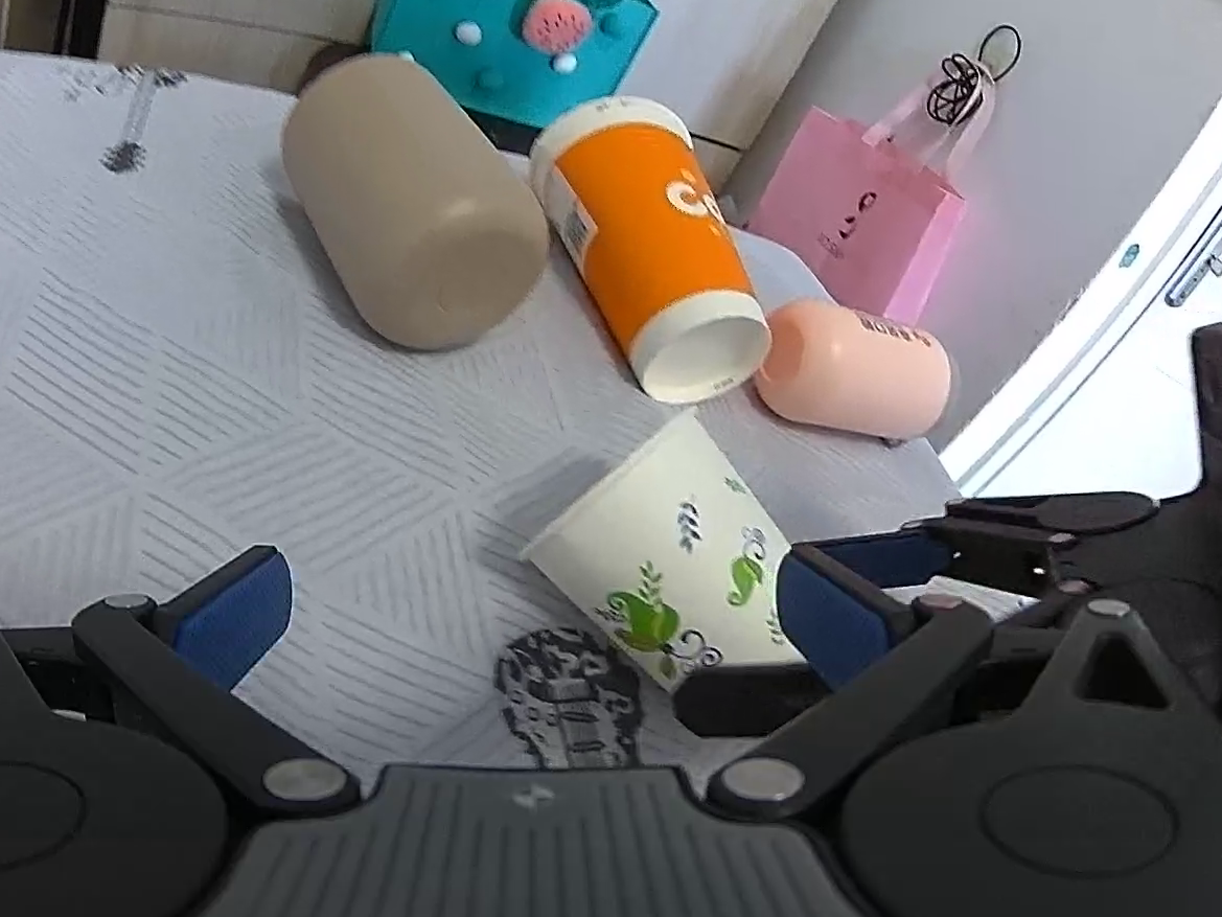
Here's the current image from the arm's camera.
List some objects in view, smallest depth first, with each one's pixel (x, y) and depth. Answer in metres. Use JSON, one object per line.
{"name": "beige cup", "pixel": [431, 233], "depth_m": 0.241}
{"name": "orange cup", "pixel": [621, 182], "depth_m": 0.332}
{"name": "pink gift bag", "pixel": [876, 221], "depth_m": 0.934}

